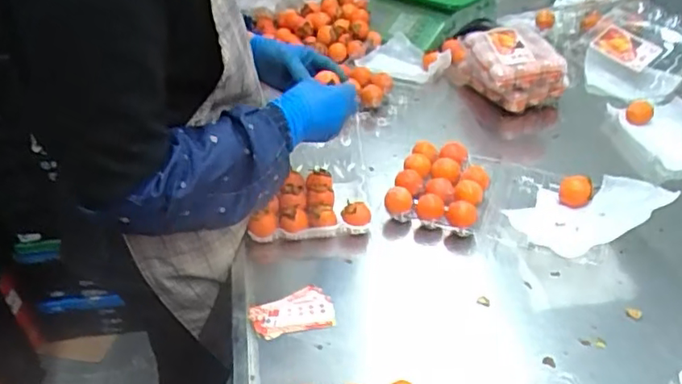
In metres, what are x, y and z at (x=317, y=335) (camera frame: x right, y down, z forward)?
(-0.030, 0.178, 0.716)

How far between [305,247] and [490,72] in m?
0.490

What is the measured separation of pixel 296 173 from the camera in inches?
36.50

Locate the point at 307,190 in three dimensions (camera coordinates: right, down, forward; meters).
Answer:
(-0.051, -0.002, 0.882)

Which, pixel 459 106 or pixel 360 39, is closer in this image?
pixel 459 106

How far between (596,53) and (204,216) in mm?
986

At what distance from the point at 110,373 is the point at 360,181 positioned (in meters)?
1.113

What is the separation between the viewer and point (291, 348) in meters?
0.702

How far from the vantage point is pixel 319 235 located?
2.785ft

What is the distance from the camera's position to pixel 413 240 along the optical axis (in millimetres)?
881

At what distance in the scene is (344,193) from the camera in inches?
37.38

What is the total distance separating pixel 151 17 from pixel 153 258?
316 millimetres

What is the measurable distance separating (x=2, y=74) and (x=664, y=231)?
1.278 meters

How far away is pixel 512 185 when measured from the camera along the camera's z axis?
943 mm

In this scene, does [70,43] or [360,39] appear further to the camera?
[360,39]

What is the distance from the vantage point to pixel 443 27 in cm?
135.6

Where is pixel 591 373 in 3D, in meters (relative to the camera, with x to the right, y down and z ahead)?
(0.284, 0.207, 0.670)

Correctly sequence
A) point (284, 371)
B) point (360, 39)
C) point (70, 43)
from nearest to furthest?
point (70, 43) < point (284, 371) < point (360, 39)

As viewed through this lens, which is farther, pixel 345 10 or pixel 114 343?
pixel 114 343

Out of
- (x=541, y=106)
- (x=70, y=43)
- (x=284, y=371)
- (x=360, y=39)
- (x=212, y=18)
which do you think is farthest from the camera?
(x=360, y=39)

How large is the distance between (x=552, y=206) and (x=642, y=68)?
0.457 meters

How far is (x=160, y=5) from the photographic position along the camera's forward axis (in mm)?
556

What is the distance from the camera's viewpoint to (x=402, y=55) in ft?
4.225
